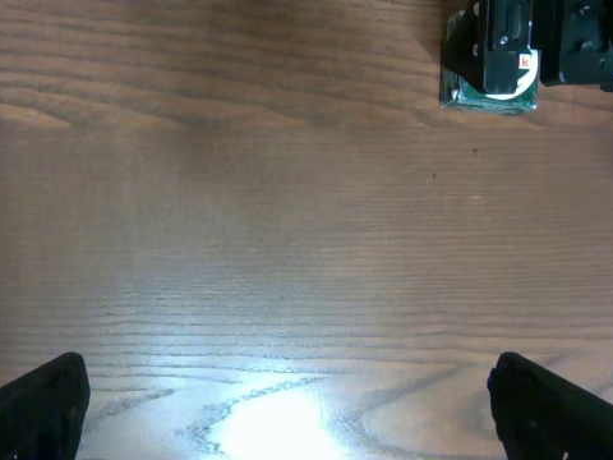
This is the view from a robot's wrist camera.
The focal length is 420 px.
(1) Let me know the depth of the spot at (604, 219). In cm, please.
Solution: 33.9 centimeters.
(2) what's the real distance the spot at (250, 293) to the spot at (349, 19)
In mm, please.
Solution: 209 millimeters or so.
